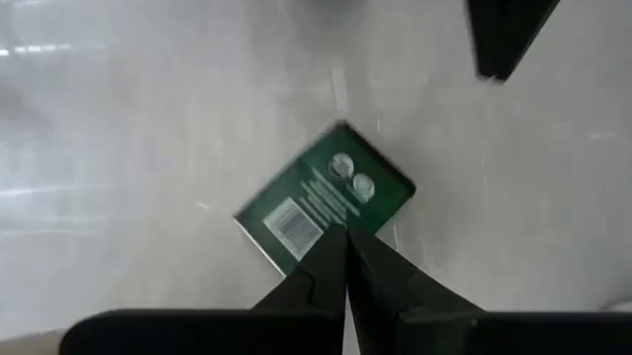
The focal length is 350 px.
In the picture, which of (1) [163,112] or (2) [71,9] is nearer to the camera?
(1) [163,112]

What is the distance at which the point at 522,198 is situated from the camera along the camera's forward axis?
0.665 ft

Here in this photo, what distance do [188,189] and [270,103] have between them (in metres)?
0.076

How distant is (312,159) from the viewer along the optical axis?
0.187 m

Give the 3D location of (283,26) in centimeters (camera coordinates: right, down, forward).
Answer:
(-2.3, -10.7, 24.5)

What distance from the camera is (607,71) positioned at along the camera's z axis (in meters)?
0.221

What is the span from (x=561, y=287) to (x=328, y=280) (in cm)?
18.4

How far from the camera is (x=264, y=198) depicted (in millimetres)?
180

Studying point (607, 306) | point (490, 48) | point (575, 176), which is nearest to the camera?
point (490, 48)

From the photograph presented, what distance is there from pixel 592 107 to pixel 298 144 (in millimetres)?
185

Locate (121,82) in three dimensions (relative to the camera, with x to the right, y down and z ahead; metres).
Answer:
(-0.135, -0.067, 0.242)

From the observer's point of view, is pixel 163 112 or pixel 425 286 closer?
pixel 425 286

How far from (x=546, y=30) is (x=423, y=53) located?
0.084m

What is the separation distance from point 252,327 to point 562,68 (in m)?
0.267

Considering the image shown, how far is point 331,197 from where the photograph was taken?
0.180 meters

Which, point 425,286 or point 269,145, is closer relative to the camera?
point 425,286

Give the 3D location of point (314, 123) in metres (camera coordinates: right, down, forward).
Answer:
(-0.001, -0.034, 0.223)

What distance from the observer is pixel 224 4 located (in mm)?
254

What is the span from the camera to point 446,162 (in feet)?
0.694

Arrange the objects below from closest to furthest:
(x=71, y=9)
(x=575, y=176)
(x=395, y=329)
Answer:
(x=395, y=329), (x=575, y=176), (x=71, y=9)

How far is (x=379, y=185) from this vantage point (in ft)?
0.593

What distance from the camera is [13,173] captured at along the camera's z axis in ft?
0.747

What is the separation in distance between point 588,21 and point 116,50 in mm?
327
